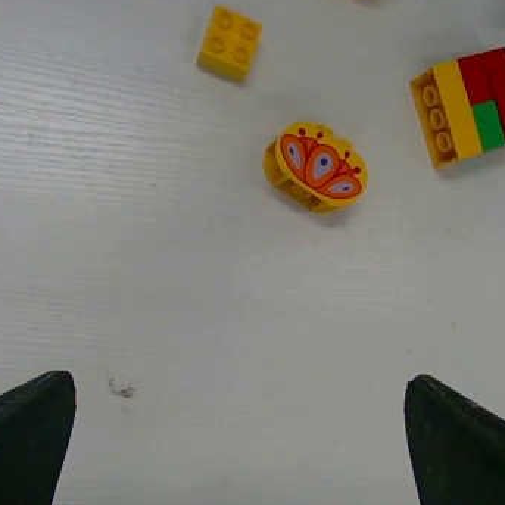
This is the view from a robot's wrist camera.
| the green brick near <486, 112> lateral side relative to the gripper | right |
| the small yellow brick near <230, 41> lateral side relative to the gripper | left |
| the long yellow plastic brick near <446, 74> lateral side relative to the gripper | right |
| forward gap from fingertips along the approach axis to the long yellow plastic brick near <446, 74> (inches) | 11.0 |
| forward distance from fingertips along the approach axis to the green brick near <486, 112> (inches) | 10.5 |
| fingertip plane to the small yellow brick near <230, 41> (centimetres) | 26.9 |
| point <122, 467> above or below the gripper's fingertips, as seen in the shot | below |
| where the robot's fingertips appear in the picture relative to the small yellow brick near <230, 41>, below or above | below |
